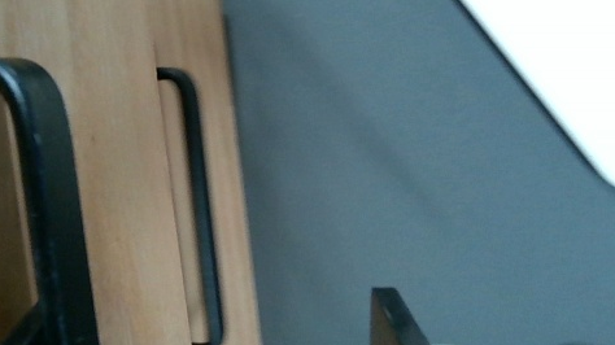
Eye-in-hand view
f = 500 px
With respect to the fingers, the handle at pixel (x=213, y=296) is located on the left.
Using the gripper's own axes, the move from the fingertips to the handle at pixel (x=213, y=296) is 12 mm to the left, 62 mm down and 127 mm forward.
